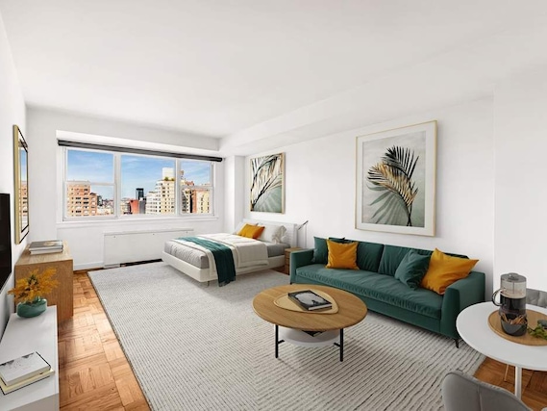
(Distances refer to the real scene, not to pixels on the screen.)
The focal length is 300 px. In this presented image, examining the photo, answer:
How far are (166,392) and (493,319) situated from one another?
2150 millimetres

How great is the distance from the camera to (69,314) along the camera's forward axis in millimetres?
3330

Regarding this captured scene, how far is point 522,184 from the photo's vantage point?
2.52m

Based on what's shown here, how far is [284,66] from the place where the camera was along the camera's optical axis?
2.98 m

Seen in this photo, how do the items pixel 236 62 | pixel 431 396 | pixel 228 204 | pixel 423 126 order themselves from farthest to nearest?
pixel 228 204
pixel 423 126
pixel 236 62
pixel 431 396

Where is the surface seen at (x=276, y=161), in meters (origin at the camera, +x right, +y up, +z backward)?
(0.07, 0.90, -5.99)

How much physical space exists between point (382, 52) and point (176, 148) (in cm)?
461

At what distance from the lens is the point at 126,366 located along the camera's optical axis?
2425mm

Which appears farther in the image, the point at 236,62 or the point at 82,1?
the point at 236,62

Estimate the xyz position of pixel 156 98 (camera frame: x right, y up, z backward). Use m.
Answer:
(-1.53, 1.40, -3.94)

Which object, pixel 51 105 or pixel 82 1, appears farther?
pixel 51 105

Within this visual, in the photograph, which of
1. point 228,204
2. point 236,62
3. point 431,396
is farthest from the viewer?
point 228,204

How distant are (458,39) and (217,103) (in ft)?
9.45

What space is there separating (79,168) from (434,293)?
6.11m

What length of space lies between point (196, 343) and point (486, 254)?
10.2 ft

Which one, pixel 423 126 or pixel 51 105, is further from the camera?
pixel 51 105

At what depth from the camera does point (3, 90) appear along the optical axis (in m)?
2.52

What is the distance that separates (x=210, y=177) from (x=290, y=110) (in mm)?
3524

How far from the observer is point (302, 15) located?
7.07ft

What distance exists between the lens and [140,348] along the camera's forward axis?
2673 mm

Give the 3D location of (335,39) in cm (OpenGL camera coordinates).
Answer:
(53, 139, -246)

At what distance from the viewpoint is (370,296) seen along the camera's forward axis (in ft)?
10.6

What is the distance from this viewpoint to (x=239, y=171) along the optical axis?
275 inches
